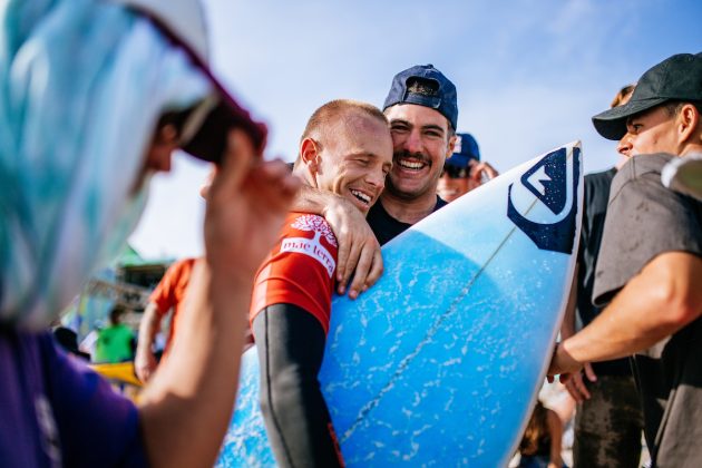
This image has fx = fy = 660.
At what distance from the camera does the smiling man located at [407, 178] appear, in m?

About 1.69 m.

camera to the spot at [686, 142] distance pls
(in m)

Depth: 1.25 m.

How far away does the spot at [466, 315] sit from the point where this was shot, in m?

About 1.28 m.

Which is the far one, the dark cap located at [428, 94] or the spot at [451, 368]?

the dark cap located at [428, 94]

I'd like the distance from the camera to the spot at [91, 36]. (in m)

I'd say 0.71 m.

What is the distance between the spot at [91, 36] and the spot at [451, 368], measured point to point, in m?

Just about 0.83 m.

